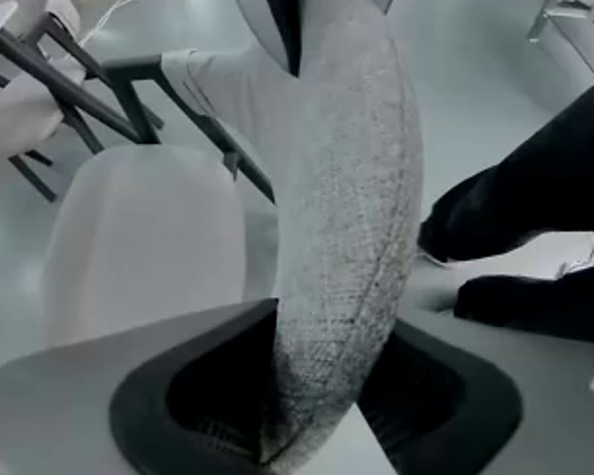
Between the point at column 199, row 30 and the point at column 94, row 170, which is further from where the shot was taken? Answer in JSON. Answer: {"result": "point at column 199, row 30"}
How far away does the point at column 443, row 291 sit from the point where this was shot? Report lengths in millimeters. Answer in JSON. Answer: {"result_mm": 847}
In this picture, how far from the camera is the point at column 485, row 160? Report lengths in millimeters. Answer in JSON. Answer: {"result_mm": 868}
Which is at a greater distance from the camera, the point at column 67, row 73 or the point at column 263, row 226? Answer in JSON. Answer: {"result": "point at column 263, row 226"}
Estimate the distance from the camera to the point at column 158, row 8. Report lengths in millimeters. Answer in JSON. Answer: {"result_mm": 1316}
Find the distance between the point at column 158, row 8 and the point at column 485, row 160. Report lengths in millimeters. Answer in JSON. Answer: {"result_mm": 1929}
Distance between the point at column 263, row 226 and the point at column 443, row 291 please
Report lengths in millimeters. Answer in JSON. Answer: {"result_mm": 593}
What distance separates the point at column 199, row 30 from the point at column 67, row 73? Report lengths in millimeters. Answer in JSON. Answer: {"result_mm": 898}
